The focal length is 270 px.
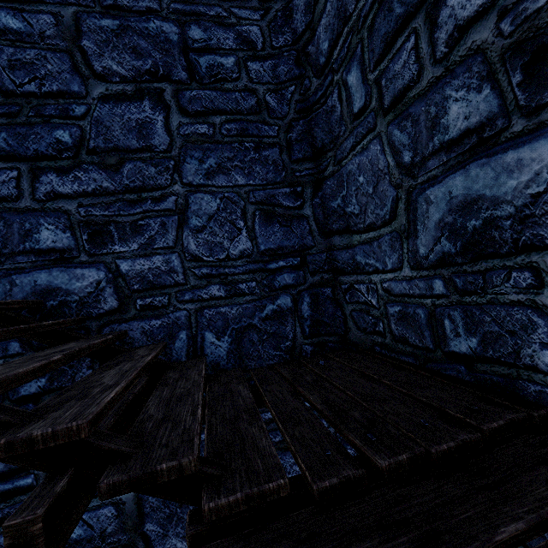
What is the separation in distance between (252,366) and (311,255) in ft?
4.82

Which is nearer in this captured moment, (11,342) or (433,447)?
(433,447)

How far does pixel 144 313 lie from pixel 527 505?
299cm

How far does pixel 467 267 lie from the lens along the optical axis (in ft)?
5.64

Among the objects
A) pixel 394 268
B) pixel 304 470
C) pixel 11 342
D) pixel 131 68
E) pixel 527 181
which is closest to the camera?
pixel 304 470

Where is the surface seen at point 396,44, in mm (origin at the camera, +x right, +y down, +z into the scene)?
(904, -1685, 2016)

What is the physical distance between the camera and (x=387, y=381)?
79.9 inches

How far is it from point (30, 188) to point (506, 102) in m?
3.86

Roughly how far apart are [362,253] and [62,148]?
10.8 ft

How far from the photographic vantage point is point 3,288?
262cm

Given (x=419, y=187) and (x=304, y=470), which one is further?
(x=419, y=187)

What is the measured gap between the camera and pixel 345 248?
311 cm

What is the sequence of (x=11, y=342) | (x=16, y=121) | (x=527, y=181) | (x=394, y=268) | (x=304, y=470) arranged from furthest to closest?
(x=16, y=121)
(x=11, y=342)
(x=394, y=268)
(x=527, y=181)
(x=304, y=470)

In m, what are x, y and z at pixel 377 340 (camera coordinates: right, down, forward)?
(1.06, 0.68, 2.81)

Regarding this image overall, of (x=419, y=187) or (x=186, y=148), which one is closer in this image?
(x=419, y=187)

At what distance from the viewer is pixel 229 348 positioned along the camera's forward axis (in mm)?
3047

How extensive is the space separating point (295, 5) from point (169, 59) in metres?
1.69

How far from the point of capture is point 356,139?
105 inches

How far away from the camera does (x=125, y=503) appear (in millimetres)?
2697

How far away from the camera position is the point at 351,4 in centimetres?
245

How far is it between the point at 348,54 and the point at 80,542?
527cm

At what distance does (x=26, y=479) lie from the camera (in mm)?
2539

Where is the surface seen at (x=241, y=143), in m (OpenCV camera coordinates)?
(-0.39, -1.56, 3.27)
